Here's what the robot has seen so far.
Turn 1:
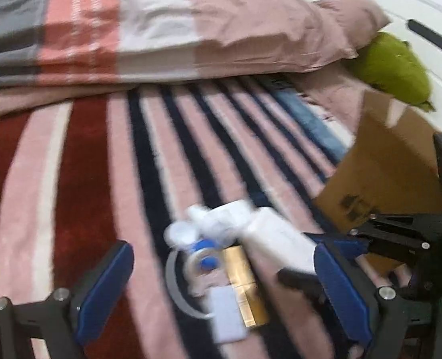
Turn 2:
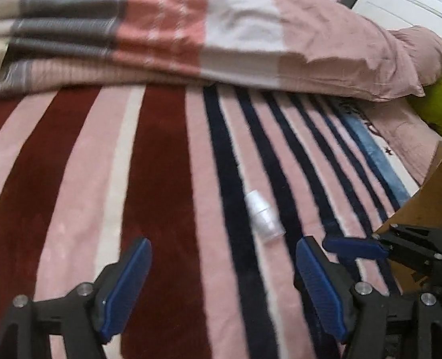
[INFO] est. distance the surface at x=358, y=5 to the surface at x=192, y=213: 61.2 inches
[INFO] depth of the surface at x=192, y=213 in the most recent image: 9.8 inches
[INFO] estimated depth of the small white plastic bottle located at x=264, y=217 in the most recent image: 10.1 inches
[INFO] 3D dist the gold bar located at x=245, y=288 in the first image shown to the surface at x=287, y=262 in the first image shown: 2.3 inches
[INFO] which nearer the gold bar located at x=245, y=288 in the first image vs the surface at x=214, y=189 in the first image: The gold bar located at x=245, y=288 in the first image
